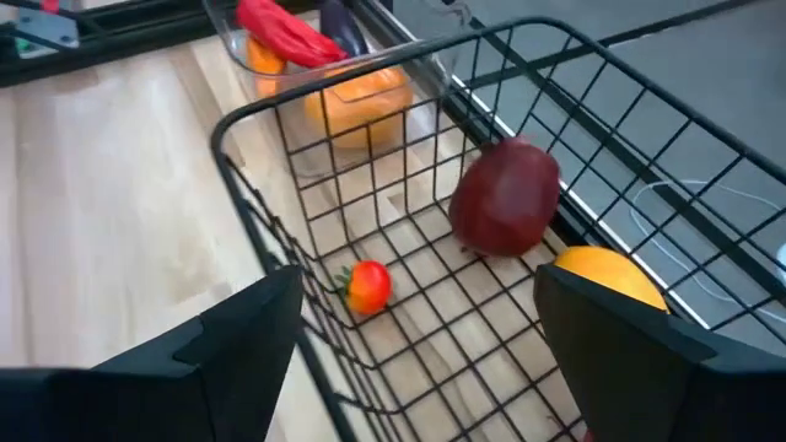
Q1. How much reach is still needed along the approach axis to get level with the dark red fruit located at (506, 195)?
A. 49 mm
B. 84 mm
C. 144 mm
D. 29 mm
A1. C

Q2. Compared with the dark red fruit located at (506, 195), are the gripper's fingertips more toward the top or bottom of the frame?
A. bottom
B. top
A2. A

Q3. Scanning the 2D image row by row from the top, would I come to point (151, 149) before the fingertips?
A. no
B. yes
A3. B

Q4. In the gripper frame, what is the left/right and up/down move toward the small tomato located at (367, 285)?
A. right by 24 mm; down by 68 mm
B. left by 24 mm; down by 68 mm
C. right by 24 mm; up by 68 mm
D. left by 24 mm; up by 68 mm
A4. B

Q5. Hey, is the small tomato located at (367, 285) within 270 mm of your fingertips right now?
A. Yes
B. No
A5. A

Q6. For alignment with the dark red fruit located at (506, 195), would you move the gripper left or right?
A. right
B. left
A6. A

